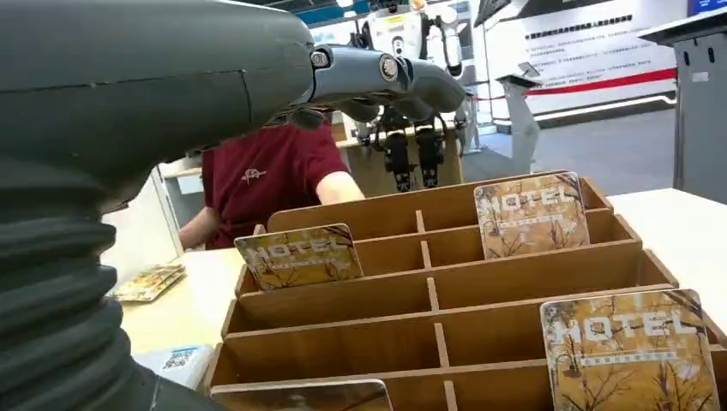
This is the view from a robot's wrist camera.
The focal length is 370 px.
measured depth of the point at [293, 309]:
17.6 cm
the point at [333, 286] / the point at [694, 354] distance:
13.3 cm
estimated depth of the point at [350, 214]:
21.4 cm
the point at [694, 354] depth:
11.7 cm
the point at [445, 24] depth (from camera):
169.6 cm
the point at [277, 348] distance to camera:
15.8 cm
